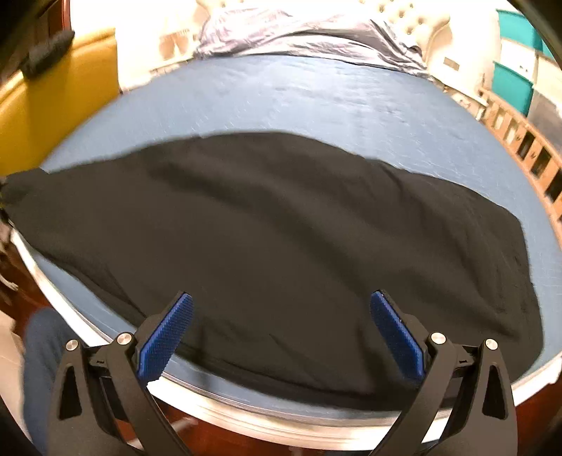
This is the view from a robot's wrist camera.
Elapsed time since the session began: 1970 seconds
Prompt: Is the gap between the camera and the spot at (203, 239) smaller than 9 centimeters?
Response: no

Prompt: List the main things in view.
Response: Black cloth, blue padded surface, gripper fingers, silvery fabric, wooden rail, teal drawers

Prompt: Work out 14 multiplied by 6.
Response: 84

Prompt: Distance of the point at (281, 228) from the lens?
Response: 18.5 centimeters

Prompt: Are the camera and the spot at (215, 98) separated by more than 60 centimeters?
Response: no

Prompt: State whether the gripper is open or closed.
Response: The gripper is open, with its two fingers spread apart.

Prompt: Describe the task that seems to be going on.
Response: The gripper seems to be handling a piece of dark cloth, perhaps to spread or fold it.

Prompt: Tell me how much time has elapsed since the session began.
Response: 1970 seconds have elapsed since the session began.

